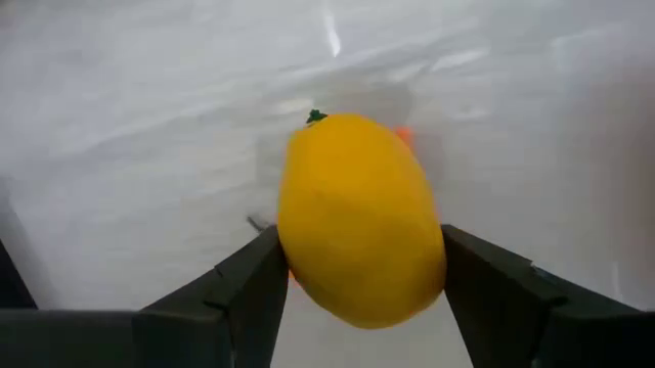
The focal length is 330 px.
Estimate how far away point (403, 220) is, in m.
0.083
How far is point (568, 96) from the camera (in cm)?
16.7
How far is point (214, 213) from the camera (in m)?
0.182
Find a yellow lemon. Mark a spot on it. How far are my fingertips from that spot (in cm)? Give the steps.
Where the fingertips would meet: at (360, 245), depth: about 11.0 cm
Yellow lemon: at (357, 221), depth: about 8.0 cm
Ahead = object depth - fingertip depth = 8.0 - 11.0 = -3.0 cm
Right of the fingertips: about -0.4 cm
Down from the fingertips: about -1.1 cm
Total distance = sqrt(ahead^2 + right^2 + down^2) = sqrt((-3.0)^2 + (-0.4)^2 + (-1.1)^2) = 3.2 cm
